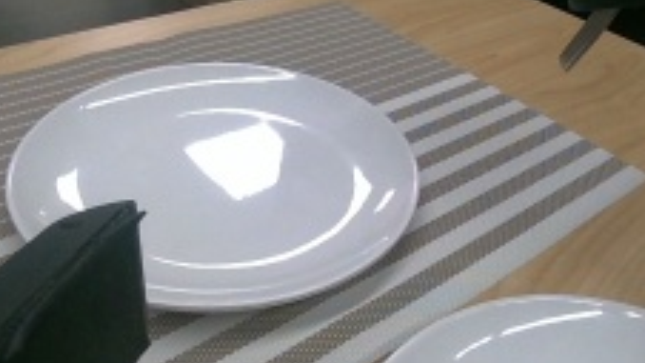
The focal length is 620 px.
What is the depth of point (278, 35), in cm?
47.1
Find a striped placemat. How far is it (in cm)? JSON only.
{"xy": [517, 178], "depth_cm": 35.9}
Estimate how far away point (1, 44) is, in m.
1.589
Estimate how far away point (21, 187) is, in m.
0.285
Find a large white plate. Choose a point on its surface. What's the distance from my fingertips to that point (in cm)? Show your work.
Where the fingertips would meet: pixel (394, 235), depth ≈ 11.4 cm
Large white plate: pixel (261, 161), depth ≈ 34.0 cm
Forward = object depth − fingertip depth = 34.0 − 11.4 = 22.6 cm
Right of the fingertips ≈ -5.4 cm
Down from the fingertips ≈ -2.5 cm
Straight-line distance = √(forward² + right² + down²) = √(22.6² + (-5.4)² + (-2.5)²) = 23.4 cm
